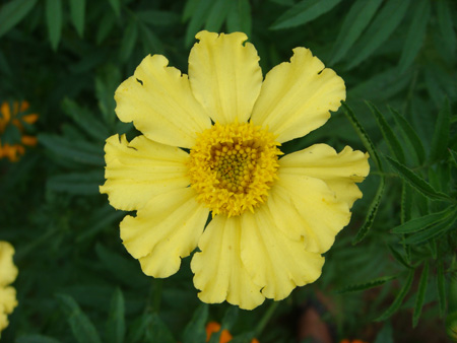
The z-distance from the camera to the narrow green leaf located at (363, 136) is 14.1 cm.
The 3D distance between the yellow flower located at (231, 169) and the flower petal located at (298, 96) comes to 2.0 cm.
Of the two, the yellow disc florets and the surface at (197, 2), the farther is the surface at (197, 2).
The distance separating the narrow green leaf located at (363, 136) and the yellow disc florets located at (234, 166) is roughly 2.7 cm.
